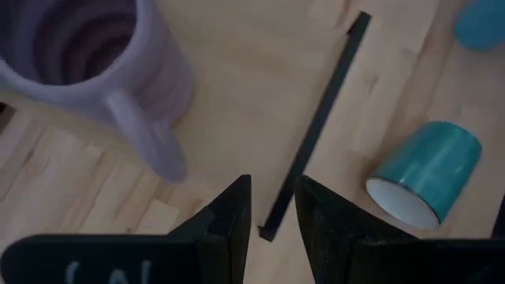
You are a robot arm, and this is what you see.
To bring the fingertips to the lilac mug at pixel (69, 48), the gripper must move 136 mm left, 58 mm up and 87 mm forward.
Depth-wise, along the approach, the green mug at pixel (416, 184) lies in front of the fingers by 159 mm.
The gripper-frame move from the fingertips to the handle is 73 mm left, 20 mm up and 32 mm forward.
Relative to the jaws, the side-to-side position of the green mug at pixel (416, 184) is 173 mm right.
